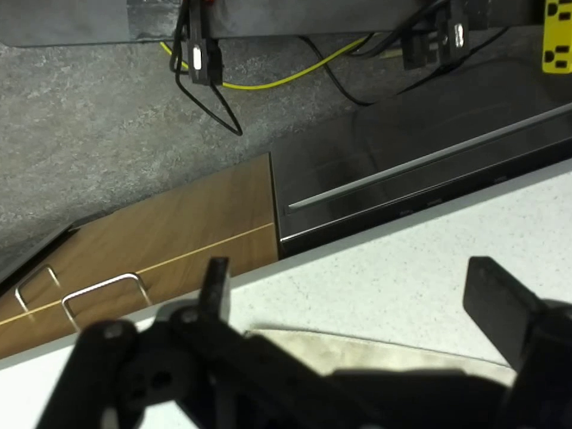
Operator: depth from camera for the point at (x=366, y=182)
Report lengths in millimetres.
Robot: 552
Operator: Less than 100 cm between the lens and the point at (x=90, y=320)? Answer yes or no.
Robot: yes
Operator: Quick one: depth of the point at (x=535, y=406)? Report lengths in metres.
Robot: 0.078
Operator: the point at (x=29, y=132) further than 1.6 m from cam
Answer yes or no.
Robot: no
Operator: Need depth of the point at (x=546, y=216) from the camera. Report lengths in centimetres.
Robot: 40.3
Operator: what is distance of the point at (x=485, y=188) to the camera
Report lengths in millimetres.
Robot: 417
